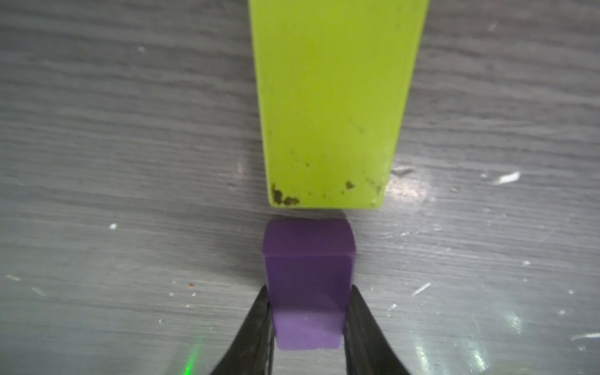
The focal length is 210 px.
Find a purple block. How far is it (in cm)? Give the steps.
Location: (313, 309)
Edges: (267, 284), (350, 284)
Size in pixels = 350 − 267 = 83 px
Actual size ≈ 2.9 cm
Distance = focal length × actual size / size in pixels = 210 × 2.9 / 83 = 7.3 cm
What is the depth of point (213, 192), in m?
0.07
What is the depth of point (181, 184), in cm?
6.9
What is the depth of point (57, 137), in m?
0.06
